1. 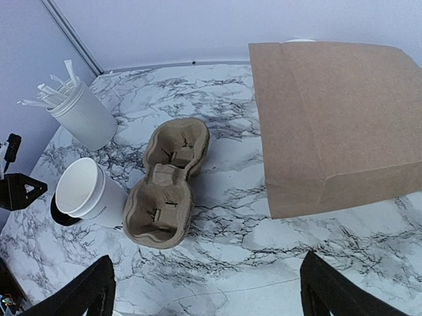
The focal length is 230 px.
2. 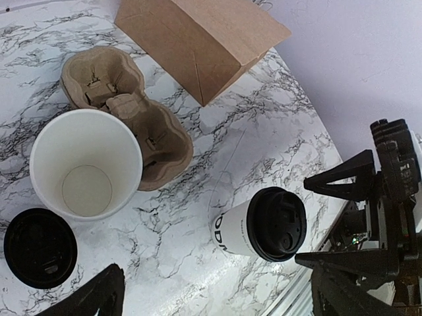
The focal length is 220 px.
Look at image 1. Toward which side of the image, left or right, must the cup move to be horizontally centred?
right

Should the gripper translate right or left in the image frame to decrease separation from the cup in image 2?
left

